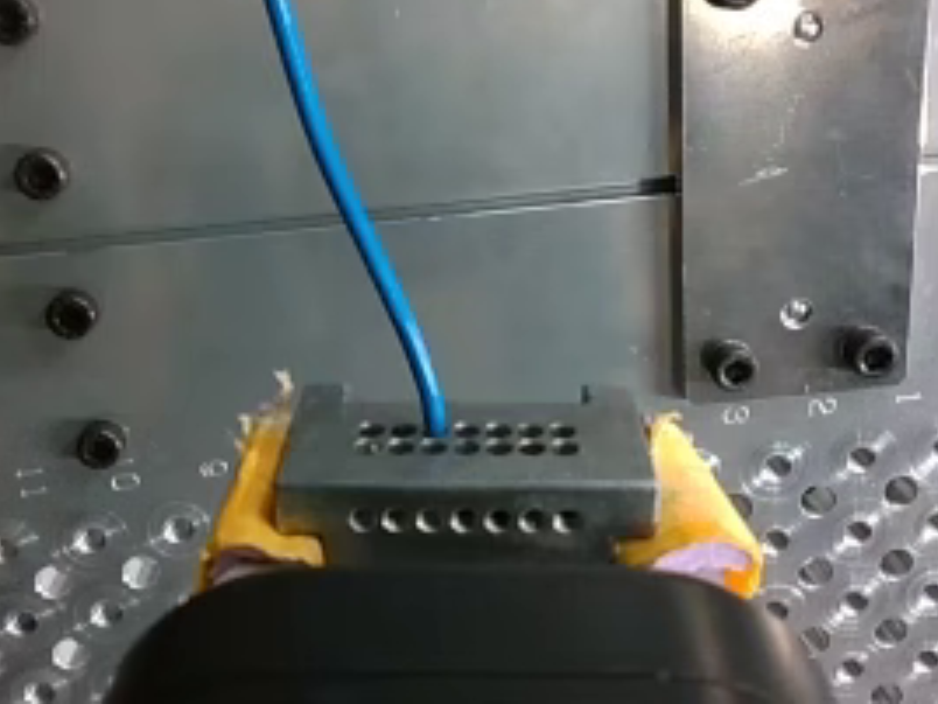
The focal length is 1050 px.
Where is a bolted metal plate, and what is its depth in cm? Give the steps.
Position in the image: (803, 47)
Edges: (682, 157), (913, 154)
Span in pixels = sqrt((913 - 682)^2 + (157 - 154)^2) = 231 px
Real span: about 4.8 cm
Distance = focal length * real span / span in pixels = 1050 * 4.8 / 231 = 21.8 cm
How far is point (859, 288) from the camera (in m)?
0.230
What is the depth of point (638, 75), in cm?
21.7
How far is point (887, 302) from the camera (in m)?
0.232
